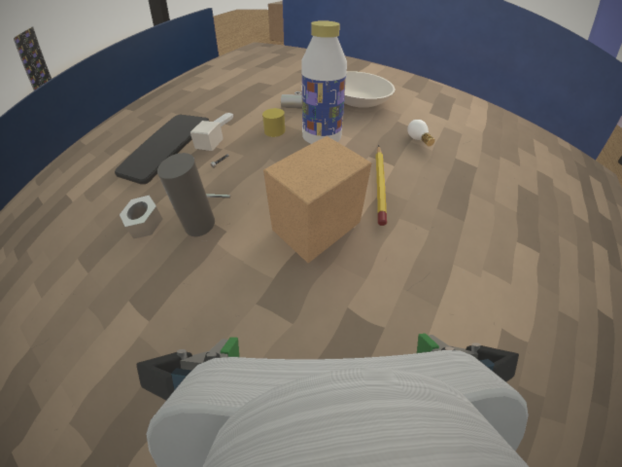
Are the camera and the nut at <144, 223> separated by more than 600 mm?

no

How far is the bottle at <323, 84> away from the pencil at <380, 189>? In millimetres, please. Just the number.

130

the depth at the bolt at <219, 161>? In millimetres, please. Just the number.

332

